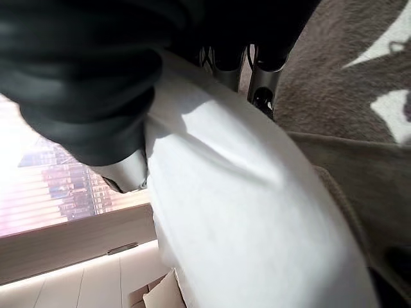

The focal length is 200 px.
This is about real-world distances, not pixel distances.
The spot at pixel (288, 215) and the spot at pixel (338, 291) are 3 cm apart.
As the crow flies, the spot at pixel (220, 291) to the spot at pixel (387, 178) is 18 cm.
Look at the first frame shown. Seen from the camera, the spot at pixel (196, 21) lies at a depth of 7 cm.
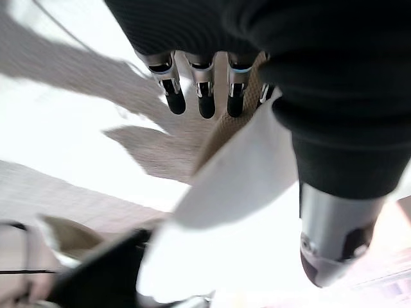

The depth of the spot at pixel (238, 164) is 13 cm.
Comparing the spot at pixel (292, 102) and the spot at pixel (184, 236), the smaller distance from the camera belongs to the spot at pixel (292, 102).
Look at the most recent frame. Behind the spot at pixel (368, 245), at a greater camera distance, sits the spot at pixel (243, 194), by 5 cm.
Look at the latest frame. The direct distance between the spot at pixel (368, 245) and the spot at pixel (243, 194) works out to 6 cm.
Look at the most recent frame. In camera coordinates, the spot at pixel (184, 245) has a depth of 14 cm.
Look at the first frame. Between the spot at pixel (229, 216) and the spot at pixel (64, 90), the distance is 6 cm.
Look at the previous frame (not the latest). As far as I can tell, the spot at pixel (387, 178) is 17 cm from the camera.
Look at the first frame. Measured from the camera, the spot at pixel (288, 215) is 7 cm away.
